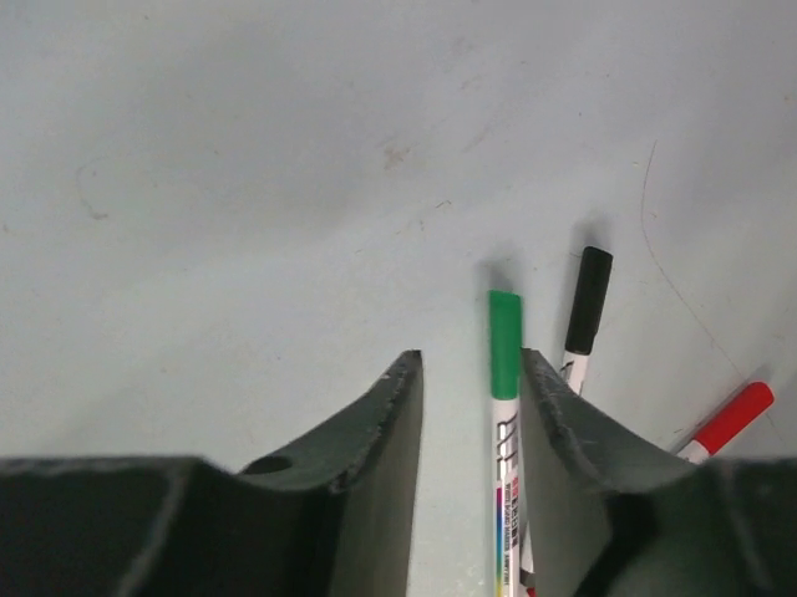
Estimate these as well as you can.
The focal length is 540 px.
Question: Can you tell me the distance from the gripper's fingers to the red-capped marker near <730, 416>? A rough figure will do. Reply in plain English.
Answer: 15 cm in a straight line.

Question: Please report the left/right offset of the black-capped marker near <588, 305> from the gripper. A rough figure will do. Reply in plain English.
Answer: My estimate is 5 cm right.

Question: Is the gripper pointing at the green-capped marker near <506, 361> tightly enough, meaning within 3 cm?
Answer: no

